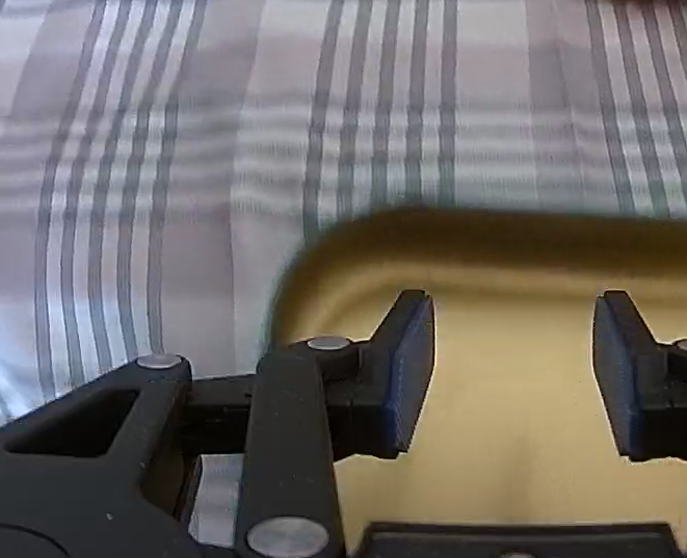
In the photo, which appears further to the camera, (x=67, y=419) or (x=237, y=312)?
(x=237, y=312)

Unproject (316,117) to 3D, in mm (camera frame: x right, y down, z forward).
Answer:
(-9, -52, 251)

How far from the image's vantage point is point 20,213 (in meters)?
0.25

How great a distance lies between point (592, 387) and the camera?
217mm

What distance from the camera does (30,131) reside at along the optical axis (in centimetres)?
26.7

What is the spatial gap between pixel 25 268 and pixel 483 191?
0.503 ft

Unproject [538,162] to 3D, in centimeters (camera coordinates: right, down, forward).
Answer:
(6.1, -3.6, 23.4)

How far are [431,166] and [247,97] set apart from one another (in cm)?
6.9

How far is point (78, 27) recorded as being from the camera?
0.29 meters

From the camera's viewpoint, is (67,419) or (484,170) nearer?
(67,419)

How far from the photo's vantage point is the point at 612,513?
0.665ft

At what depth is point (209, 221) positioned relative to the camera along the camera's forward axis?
24.2cm

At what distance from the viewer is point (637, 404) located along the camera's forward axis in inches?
3.90

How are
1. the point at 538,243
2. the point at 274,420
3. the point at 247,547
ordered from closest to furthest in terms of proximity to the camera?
the point at 247,547 → the point at 274,420 → the point at 538,243

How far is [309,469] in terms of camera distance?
0.08 m

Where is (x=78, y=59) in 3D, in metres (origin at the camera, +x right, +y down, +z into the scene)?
(-0.105, -0.078, 0.279)

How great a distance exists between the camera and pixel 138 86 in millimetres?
270

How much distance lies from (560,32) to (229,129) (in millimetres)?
121

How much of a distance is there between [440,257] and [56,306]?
12.6 centimetres

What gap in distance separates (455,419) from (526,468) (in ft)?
0.08

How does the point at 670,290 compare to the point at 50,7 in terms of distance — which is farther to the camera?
the point at 50,7

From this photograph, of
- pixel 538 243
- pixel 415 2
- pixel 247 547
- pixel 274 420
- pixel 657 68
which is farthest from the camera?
pixel 415 2

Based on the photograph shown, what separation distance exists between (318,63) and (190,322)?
9.9 cm
